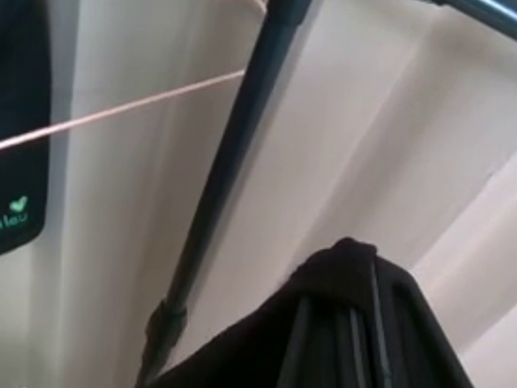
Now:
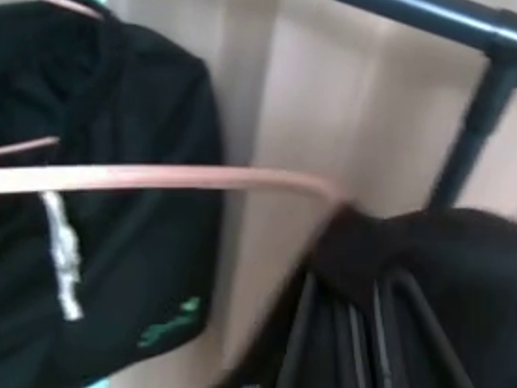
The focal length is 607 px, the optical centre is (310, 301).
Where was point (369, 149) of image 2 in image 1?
[211, 43]
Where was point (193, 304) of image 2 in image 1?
[21, 204]
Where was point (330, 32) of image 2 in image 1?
out of view
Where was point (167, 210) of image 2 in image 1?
out of view
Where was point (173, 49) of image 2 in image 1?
out of view
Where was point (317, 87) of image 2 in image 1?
out of view
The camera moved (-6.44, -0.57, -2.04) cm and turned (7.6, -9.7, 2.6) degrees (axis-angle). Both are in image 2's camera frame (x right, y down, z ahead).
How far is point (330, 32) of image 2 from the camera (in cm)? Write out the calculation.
In image 1: out of view, so can't triangulate
Estimated depth ≈ 53.0 cm
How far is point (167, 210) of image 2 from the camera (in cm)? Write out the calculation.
In image 1: out of view, so can't triangulate
Estimated depth ≈ 64.9 cm
